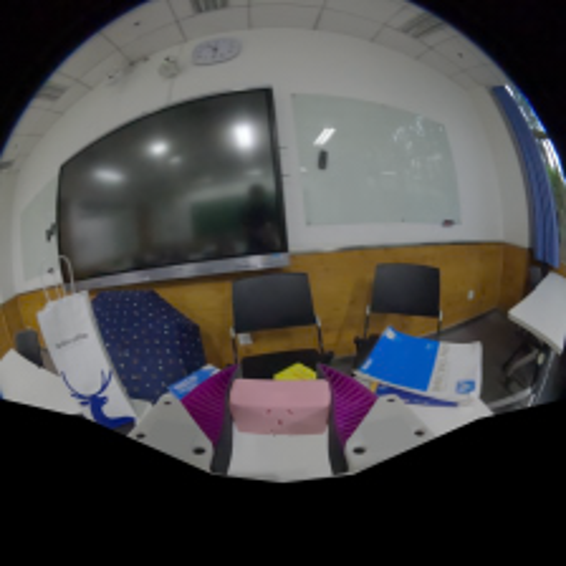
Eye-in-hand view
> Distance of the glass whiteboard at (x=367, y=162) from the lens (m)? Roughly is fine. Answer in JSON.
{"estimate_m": 1.26}
